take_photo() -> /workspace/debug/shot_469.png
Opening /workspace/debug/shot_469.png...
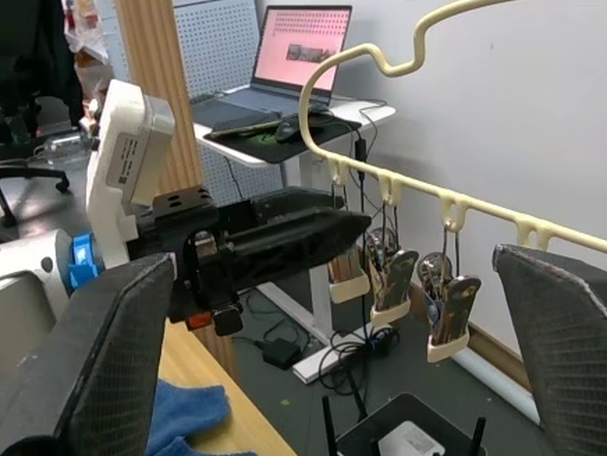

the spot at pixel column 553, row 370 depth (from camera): 8.8 cm
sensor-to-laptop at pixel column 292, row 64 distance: 141.2 cm
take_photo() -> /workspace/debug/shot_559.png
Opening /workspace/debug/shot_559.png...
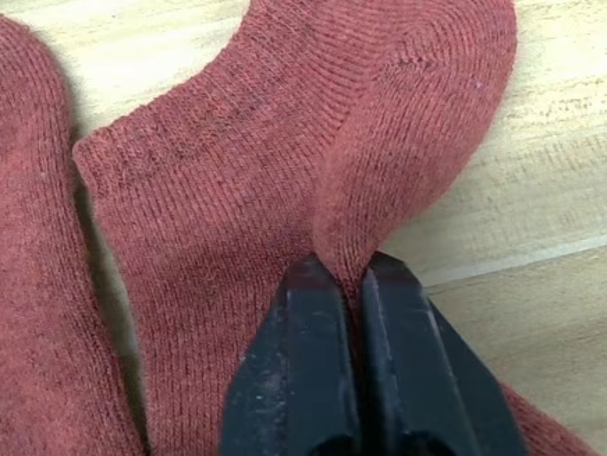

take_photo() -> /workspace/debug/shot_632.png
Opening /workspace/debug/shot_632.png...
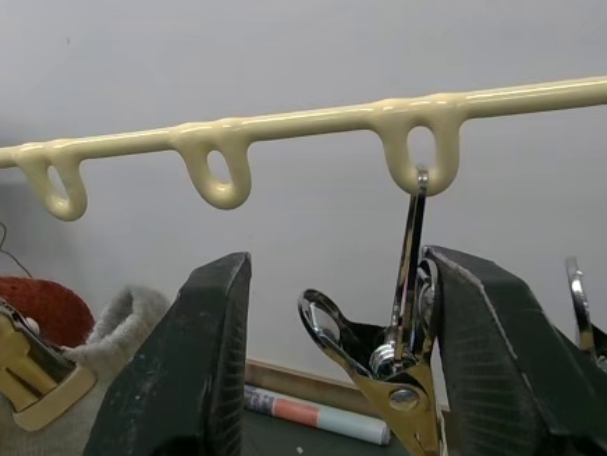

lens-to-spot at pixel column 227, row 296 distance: 8.0 cm
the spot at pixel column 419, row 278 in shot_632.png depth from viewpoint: 10.8 cm
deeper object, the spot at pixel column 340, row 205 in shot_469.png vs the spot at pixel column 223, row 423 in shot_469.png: the spot at pixel column 223, row 423 in shot_469.png
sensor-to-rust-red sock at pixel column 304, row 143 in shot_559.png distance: 10.5 cm
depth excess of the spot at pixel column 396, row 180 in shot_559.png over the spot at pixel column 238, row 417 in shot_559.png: 2.7 cm
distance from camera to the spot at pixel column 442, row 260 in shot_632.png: 10.1 cm
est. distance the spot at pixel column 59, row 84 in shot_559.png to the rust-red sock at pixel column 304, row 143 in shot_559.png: 5.6 cm
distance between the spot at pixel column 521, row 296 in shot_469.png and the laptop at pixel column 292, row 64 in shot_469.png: 138.4 cm
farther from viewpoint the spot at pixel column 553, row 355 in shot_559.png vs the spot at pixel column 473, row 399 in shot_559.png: the spot at pixel column 553, row 355 in shot_559.png
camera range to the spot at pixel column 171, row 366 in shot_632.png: 6.9 cm
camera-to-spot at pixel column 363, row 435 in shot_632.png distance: 104.8 cm
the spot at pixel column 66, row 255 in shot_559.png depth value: 10.1 cm
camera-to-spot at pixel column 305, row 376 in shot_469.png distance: 130.4 cm
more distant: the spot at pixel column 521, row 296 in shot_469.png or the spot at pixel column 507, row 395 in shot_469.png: the spot at pixel column 507, row 395 in shot_469.png
